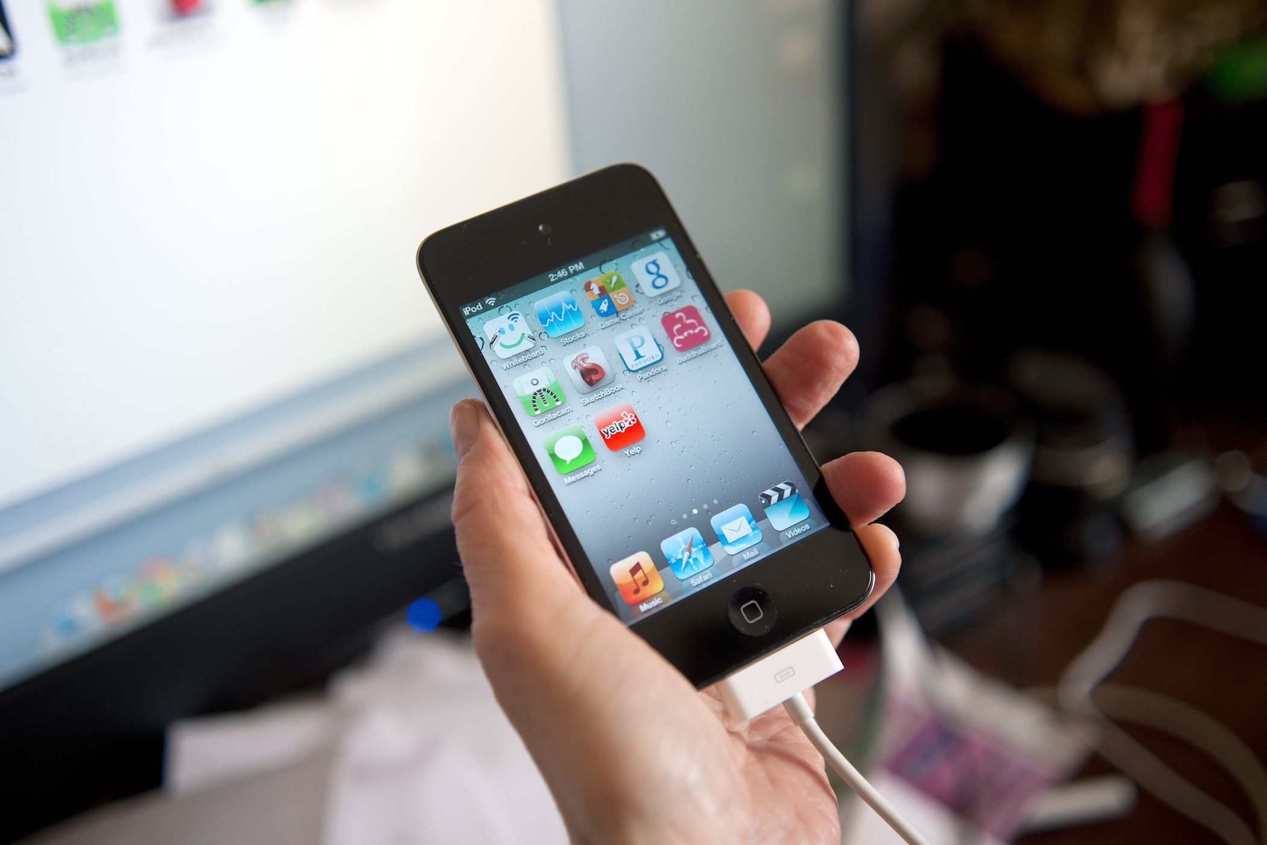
Depth of the spot at (422, 632) from the viewer? [mm] Answer: Around 325 mm.
the depth at the device black bezel? [mm] Answer: 245 mm.
What distance is the touchscreen display at (644, 420) from the camera at? [mm] Answer: Depth: 241 mm.
Any idea how far the device black bezel at (574, 237) is from the touchscreen display at (644, 420)? [mm] Answer: Looks like 42 mm.
I need to know if the spot at (596, 495) is closer than 100 mm to the camera. Answer: no
What depth would a depth sensor at the camera report for the spot at (222, 96)? [mm] Answer: About 243 mm.
